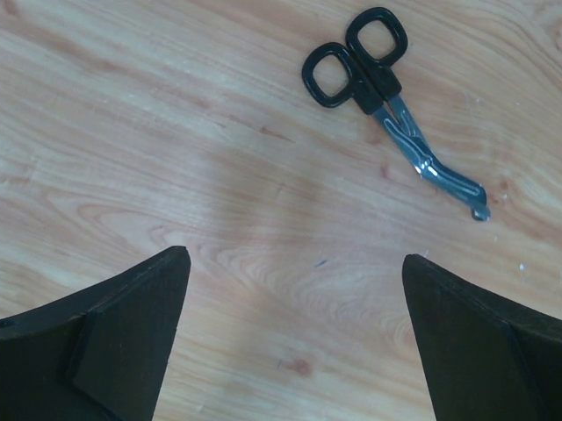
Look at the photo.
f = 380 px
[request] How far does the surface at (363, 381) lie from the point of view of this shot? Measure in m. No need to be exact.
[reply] 0.26 meters.
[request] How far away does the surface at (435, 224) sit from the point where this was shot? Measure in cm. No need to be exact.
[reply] 24 centimeters.
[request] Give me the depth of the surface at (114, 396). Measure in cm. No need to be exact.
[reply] 9 centimeters.
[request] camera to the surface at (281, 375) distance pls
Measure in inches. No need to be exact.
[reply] 10 inches.
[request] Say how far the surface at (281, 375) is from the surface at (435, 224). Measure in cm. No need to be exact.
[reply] 14 centimeters.
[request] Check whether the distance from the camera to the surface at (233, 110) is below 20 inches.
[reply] Yes.
